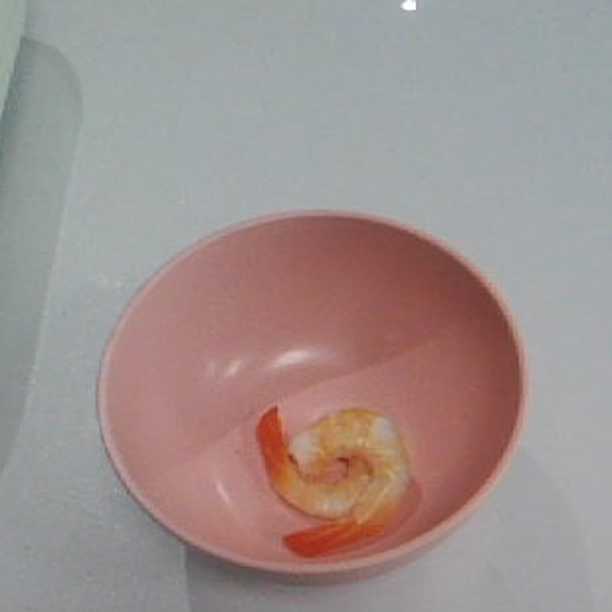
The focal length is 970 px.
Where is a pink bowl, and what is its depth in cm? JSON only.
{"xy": [307, 313], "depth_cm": 35.9}
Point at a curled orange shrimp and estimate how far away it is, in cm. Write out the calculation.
Location: (343, 472)
Endpoints: (274, 487), (404, 453)
Apparent size = √((404 - 274)² + (487 - 453)²) = 134 px
Physical size ≈ 4.7 cm
Depth = focal length × physical size / apparent size = 970 × 4.7 / 134 = 34.0 cm
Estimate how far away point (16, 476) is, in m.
0.361
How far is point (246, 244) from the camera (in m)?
0.341
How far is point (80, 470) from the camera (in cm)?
36.2
